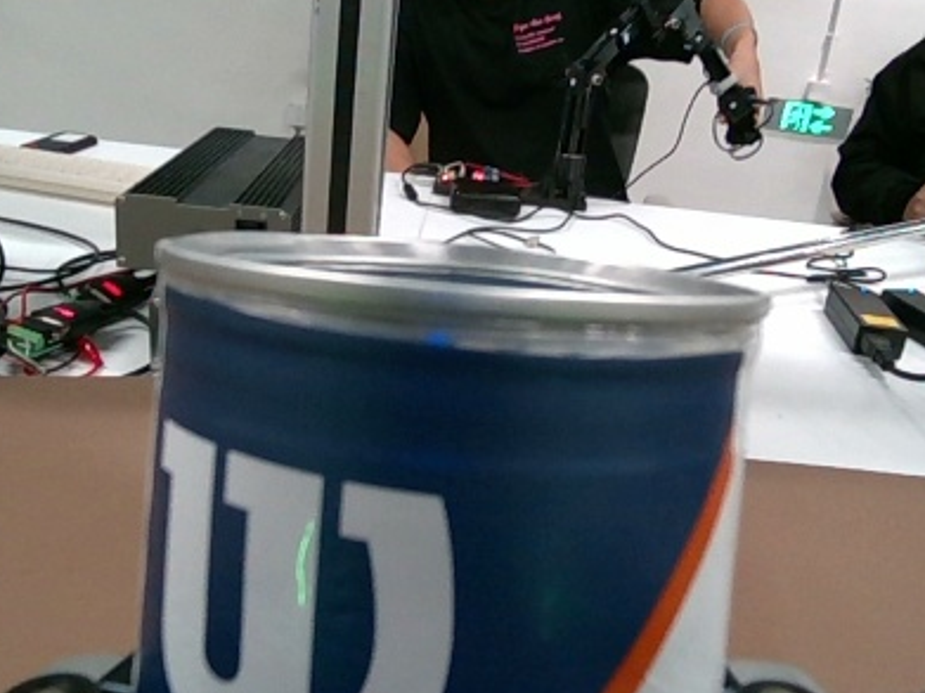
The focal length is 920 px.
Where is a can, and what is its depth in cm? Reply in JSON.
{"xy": [450, 464], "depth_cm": 8.4}
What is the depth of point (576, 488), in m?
0.086
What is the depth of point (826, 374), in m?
0.764
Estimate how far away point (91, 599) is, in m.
0.408
